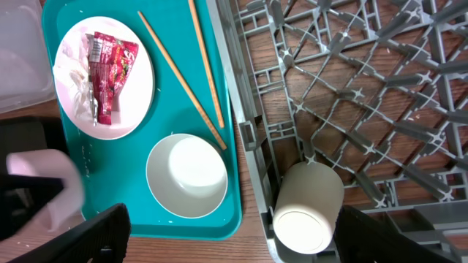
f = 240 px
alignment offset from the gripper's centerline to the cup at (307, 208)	right 69 mm and down 85 mm
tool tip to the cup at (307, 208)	146 mm
